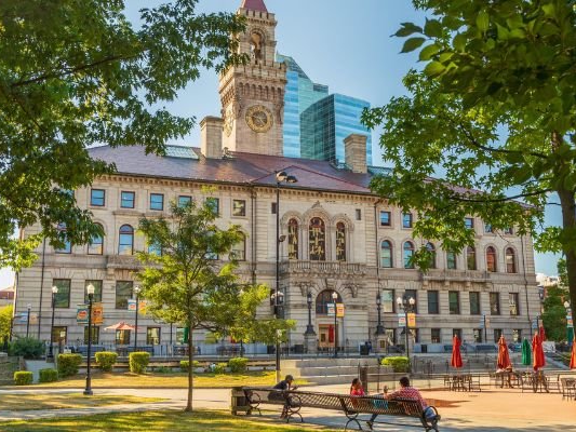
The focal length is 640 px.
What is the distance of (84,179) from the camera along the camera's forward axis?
14.5 metres

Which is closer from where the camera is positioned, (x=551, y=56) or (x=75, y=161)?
(x=551, y=56)

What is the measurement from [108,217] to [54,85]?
36.5 metres

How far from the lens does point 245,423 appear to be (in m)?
16.0

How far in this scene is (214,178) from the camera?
2109 inches

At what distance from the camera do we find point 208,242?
20.6m

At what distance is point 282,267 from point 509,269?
25585mm

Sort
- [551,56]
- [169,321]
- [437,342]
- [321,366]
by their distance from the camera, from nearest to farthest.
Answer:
[551,56] → [169,321] → [321,366] → [437,342]

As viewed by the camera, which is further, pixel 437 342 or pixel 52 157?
pixel 437 342

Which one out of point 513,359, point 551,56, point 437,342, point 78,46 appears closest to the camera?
point 551,56

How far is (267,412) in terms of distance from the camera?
19.6 meters

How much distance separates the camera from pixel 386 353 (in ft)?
160

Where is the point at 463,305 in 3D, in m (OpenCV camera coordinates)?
(16.67, 8.49, 61.26)

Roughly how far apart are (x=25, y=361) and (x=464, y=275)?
4059 centimetres

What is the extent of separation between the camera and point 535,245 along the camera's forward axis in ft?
52.6

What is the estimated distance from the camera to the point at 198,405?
21670 mm

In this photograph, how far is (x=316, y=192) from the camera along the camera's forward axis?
2202 inches

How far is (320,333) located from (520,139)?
41819 millimetres

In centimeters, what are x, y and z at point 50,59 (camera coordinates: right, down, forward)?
(-508, -334, 1370)

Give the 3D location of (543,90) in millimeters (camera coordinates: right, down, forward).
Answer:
(1918, -947, 4839)

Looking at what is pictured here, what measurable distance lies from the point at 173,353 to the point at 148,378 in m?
12.1

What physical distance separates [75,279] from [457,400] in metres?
33.3
